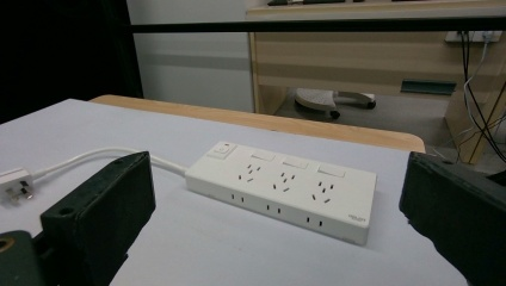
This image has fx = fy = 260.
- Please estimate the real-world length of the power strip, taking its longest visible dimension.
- 21 cm
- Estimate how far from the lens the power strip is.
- 27 cm
